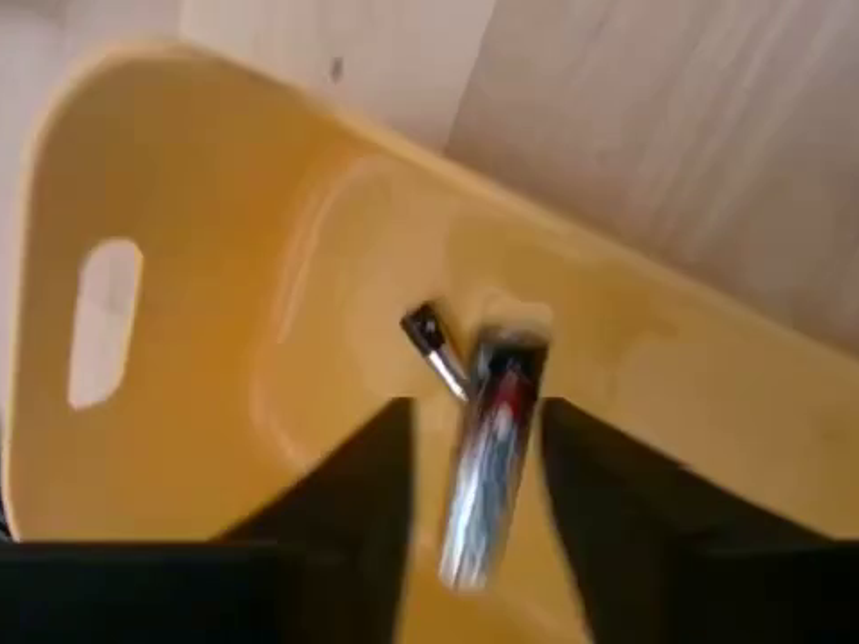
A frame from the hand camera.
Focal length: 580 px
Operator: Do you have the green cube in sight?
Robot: No.
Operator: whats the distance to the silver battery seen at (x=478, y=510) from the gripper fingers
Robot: ~1.7 cm.
